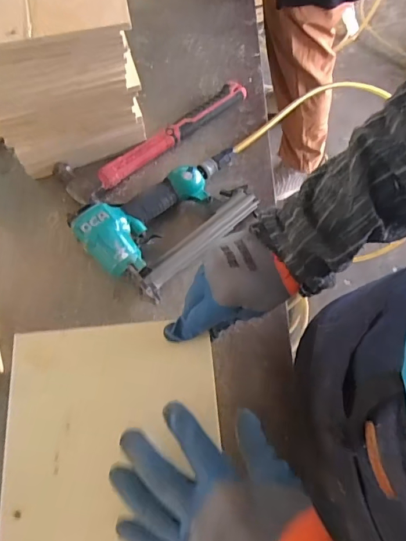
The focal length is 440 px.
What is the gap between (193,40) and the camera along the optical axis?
77.7 cm

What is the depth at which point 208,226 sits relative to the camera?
62.2 cm

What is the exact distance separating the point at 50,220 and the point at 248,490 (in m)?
0.481

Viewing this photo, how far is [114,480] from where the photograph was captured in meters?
0.377

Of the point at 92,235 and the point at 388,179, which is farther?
the point at 92,235

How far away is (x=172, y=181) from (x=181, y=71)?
0.257 m

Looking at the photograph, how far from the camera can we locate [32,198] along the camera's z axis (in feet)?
2.195

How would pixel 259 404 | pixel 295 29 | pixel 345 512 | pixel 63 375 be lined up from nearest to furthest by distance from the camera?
pixel 63 375
pixel 345 512
pixel 259 404
pixel 295 29

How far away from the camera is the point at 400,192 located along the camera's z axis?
1.256 feet

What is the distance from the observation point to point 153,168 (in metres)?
0.680

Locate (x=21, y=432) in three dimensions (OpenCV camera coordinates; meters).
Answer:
(-0.173, 0.154, 0.425)

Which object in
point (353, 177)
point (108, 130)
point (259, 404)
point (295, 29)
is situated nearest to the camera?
point (353, 177)

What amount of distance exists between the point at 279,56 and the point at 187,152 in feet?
2.045

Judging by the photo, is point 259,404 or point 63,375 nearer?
point 63,375

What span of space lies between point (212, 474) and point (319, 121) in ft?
3.876

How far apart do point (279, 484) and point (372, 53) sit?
1856 millimetres

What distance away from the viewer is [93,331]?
461mm

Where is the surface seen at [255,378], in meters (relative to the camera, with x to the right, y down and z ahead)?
(0.068, 0.138, 0.574)

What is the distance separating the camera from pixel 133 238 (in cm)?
60.4

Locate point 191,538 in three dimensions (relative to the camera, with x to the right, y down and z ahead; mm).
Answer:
(-8, 192, 327)

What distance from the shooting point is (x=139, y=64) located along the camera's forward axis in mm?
756

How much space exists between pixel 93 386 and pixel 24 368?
7.3cm

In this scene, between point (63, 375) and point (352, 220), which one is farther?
point (63, 375)
